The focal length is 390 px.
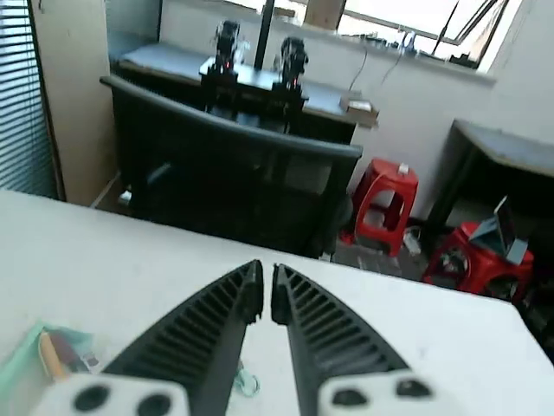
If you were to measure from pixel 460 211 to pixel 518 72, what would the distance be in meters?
0.681

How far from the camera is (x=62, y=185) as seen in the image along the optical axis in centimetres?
120.1

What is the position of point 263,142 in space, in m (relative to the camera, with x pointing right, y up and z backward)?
(-0.035, 0.107, -0.633)

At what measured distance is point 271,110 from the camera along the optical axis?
1283mm

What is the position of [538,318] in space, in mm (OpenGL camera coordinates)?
(1005, -436, -1547)

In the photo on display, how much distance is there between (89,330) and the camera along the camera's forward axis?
17.54 inches

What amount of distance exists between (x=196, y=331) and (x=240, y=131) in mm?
549

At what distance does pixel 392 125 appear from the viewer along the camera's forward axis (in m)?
1.948

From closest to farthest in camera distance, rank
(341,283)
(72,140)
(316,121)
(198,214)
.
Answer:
(341,283)
(198,214)
(72,140)
(316,121)

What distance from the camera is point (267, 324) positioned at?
0.513 m

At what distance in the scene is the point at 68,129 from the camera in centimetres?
117.9

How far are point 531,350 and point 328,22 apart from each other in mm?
1590

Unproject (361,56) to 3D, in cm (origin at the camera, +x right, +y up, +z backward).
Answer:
(35.3, 70.0, -180.8)

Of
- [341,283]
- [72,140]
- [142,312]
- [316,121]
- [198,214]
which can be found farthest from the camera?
[316,121]

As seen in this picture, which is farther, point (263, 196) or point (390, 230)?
point (390, 230)

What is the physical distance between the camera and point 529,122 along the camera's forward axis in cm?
187.0

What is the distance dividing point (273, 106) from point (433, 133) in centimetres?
103.2

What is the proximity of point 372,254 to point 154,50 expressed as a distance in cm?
138.0

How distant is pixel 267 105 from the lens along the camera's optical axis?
4.176 feet

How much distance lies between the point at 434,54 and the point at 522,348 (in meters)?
1.571

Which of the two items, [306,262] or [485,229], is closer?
[306,262]

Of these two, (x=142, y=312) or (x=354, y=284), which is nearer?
(x=142, y=312)

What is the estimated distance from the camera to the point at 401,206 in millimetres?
1866
